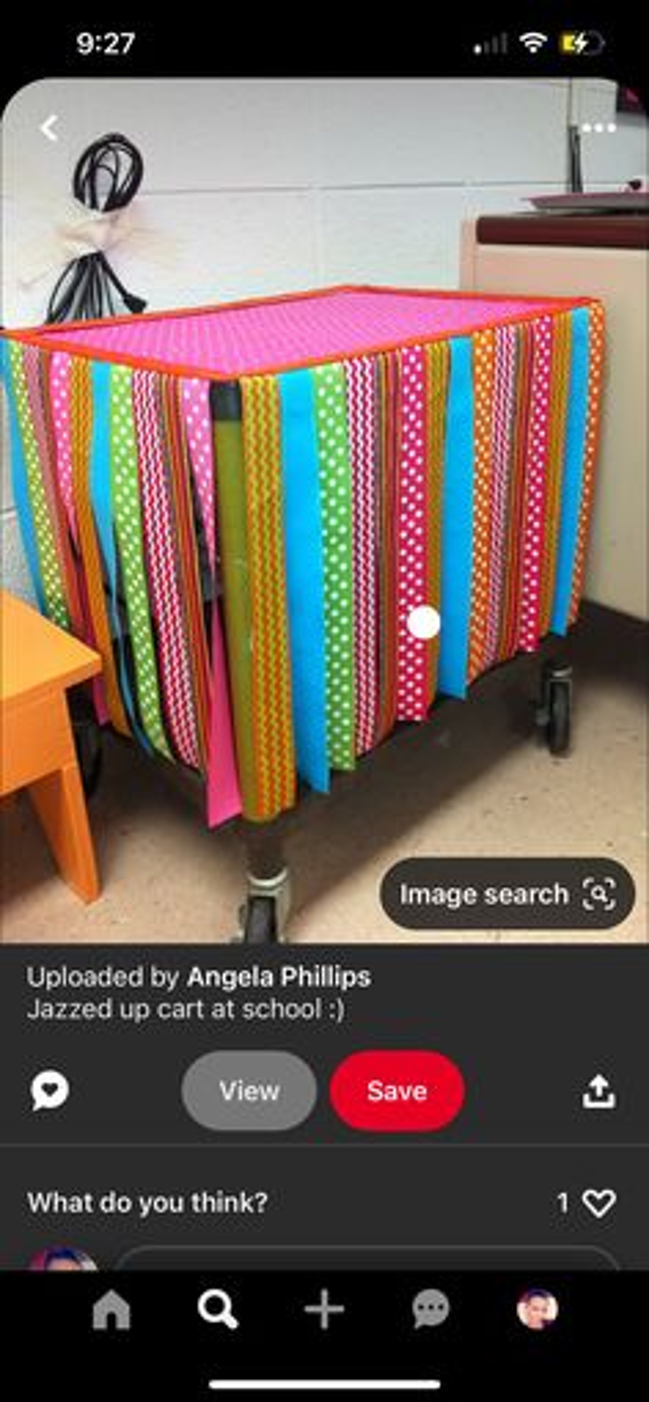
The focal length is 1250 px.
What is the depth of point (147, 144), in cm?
201.4
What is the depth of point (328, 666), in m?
1.585
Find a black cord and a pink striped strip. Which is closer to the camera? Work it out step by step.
Black cord: at (94, 270), depth ≈ 207.1 cm
Pink striped strip: at (163, 570), depth ≈ 154.7 cm
Comparison: 154.7 < 207.1
Answer: pink striped strip
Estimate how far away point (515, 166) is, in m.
2.662
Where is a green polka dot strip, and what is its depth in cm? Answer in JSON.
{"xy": [336, 562], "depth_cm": 152.0}
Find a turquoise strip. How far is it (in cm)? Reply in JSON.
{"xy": [306, 575], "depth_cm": 149.8}
